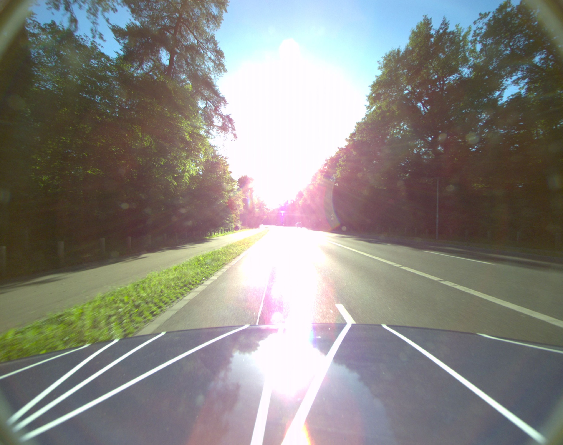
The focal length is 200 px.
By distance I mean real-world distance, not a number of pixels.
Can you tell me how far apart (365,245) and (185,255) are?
11.6 m

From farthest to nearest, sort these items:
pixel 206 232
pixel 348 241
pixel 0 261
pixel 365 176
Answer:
pixel 365 176 → pixel 206 232 → pixel 348 241 → pixel 0 261

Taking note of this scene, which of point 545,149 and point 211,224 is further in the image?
point 211,224

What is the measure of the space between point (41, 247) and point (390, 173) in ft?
81.6

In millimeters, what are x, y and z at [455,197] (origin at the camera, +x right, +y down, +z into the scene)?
(18000, -2799, 20569)

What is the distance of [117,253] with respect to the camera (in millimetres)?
10226

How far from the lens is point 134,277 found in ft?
21.2

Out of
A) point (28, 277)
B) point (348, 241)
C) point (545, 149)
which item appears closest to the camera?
point (28, 277)

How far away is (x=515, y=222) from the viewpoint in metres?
13.0

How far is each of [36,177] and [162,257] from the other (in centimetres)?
534

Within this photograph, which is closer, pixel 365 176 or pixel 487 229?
pixel 487 229

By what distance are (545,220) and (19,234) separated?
82.4ft

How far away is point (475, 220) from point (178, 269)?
22872 mm

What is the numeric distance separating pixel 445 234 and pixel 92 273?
1014 inches

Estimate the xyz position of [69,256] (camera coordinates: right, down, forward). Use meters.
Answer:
(-9.15, 1.37, 8.50)

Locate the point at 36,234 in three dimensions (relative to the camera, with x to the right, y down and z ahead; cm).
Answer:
(-1054, 41, 848)

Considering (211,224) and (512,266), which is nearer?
(512,266)

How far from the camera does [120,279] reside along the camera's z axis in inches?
246

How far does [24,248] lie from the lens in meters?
7.24

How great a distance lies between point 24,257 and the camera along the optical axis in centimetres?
726

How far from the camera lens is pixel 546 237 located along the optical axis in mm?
11359

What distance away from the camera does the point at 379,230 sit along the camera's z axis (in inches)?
1275

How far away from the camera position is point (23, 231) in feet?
23.7
